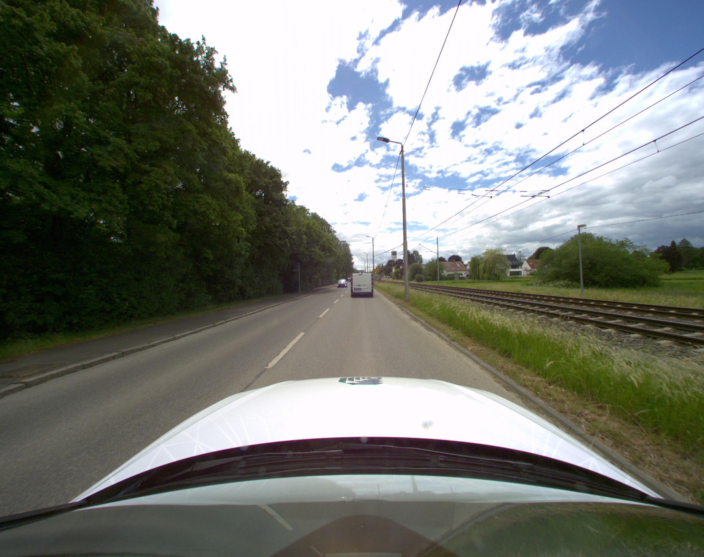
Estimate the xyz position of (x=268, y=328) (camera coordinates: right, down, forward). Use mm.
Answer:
(-2926, 1659, 8685)

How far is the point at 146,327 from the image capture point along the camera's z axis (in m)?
9.19

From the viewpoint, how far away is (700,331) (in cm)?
650

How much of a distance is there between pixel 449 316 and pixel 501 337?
2.76 metres

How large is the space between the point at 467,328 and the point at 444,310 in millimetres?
1483

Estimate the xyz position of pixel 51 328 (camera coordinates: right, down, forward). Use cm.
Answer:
(-1035, 172, 893)

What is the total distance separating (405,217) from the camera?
14374 mm

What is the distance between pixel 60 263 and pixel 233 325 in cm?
624

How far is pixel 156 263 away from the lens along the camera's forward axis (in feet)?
38.1

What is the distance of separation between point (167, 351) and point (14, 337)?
7.30 meters

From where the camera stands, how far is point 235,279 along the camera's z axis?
1798 centimetres

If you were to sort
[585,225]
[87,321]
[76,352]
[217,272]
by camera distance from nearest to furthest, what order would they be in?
[76,352] < [87,321] < [217,272] < [585,225]

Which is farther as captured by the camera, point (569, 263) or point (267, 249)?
point (569, 263)

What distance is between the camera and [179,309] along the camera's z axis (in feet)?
50.7

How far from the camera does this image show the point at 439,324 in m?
8.12

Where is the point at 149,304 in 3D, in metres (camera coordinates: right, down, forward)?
(-9.41, 1.22, 11.94)

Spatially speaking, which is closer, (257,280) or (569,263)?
(257,280)

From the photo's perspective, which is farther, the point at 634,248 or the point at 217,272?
the point at 634,248

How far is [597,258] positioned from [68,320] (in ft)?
177

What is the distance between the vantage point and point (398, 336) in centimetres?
693

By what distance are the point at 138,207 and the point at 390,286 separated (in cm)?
1827

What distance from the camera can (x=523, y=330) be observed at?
4.57 m

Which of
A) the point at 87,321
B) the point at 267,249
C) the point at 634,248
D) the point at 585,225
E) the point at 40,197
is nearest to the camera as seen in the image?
the point at 40,197
